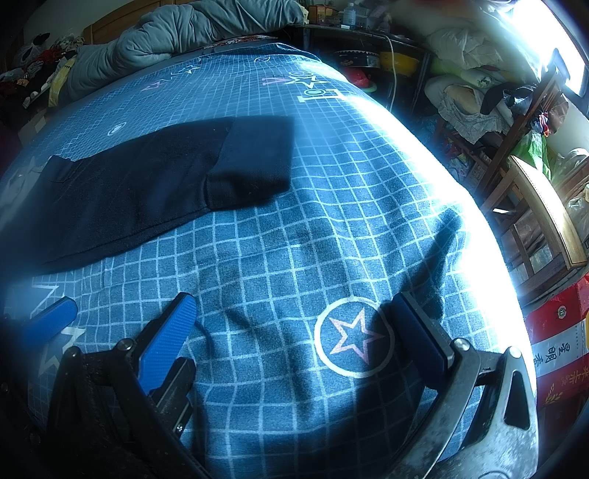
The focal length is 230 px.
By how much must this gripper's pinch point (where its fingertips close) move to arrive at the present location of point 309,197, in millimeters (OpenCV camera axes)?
(10, -60, 12)

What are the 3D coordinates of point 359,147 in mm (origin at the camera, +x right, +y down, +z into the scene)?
(57, -74, 176)

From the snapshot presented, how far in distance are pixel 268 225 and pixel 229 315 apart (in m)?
0.06

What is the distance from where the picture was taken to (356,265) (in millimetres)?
116

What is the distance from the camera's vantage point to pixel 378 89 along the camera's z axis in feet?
2.62

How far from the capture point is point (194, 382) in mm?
85

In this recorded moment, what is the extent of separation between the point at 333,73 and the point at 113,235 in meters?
0.44

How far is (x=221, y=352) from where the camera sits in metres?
0.09

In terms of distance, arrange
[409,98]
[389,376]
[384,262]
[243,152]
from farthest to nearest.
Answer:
1. [409,98]
2. [243,152]
3. [384,262]
4. [389,376]

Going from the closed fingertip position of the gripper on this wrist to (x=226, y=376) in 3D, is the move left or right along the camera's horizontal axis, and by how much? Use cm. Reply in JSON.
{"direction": "left", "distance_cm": 3.1}

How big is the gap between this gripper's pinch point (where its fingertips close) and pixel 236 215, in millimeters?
60

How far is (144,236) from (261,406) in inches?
4.77

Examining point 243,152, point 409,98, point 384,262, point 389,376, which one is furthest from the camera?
point 409,98

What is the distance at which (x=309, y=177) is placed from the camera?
15.4 cm

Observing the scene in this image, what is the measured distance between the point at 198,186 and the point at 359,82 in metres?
0.92

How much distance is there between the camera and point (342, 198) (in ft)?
0.48

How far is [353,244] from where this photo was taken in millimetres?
125

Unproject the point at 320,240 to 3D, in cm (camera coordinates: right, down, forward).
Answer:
(1.6, 0.2, 12.3)

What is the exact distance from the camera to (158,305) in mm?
106

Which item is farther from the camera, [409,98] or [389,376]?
[409,98]

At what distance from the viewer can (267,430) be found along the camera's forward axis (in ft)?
0.23

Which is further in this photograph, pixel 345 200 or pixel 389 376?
pixel 345 200

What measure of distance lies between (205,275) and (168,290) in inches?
0.96

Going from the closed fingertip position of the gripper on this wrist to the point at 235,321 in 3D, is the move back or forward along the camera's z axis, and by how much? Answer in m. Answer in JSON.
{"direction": "back", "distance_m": 0.028}

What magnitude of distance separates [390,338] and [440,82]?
0.93 meters

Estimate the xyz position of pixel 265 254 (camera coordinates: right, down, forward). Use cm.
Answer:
(-1.4, 1.0, 12.1)

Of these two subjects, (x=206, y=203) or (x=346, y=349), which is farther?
(x=206, y=203)
